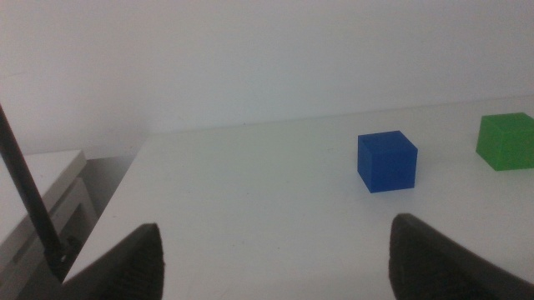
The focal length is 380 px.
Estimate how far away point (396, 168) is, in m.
0.427
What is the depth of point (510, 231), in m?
0.357
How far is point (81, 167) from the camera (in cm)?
61.6
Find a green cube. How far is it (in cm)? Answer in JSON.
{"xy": [506, 141], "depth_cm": 43.9}
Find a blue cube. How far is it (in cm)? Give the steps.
Pixel: (388, 161)
Endpoints: (357, 164), (416, 158)
Apparent size = sqrt((416 - 357)^2 + (164 - 158)^2) = 59 px
Physical size ≈ 6.9 cm
Depth = focal length * physical size / apparent size = 380 * 6.9 / 59 = 44.4 cm
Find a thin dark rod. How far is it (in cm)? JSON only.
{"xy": [29, 196], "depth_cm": 43.2}
